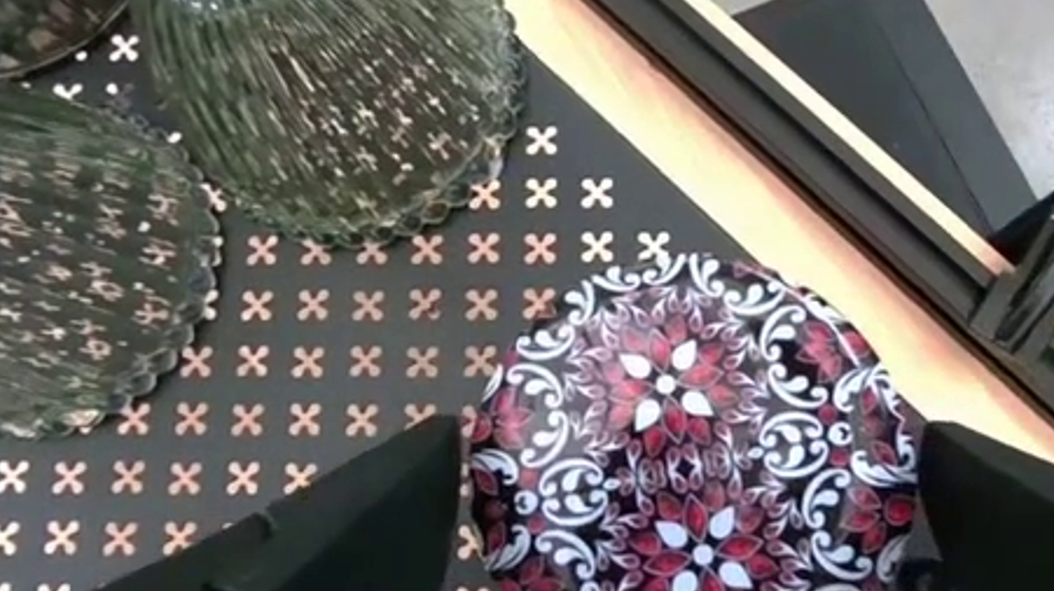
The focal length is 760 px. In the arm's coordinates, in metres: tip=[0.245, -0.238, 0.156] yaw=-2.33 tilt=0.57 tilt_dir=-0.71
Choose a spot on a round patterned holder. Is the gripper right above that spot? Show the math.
Round patterned holder: pixel (695, 433)
Where the gripper would land: (701, 453)
Error right in the picture ≈ -0.001 m
Error up in the picture ≈ 0.002 m
Picture right, in the arm's axes = (cos(yaw), sin(yaw)) = (cos(-2.33), sin(-2.33)) = (-0.688, -0.725)
Picture up, in the arm's axes = (-sin(yaw), cos(yaw)) = (0.725, -0.688)
Move = error right × picture right + error up × picture up = -0.001 × (-0.688, -0.725) + 0.002 × (0.725, -0.688) = (0.002, -0.001) m
Target = tip + move = (0.245, -0.238) + (0.002, -0.001) = (0.247, -0.239) m
Length of the move = √(0.002² + (-0.001)²) = 0.002 m
Lined up (within 0.02 m)? 0.002 < 0.02, so yes
